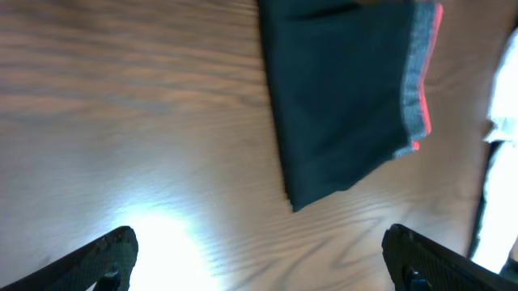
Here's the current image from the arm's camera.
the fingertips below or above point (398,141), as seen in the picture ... below
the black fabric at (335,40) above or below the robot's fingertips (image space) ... above
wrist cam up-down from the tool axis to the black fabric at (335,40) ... up: 2.0 inches
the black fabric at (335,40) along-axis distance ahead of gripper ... 8.8 inches
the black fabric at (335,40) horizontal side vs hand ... right
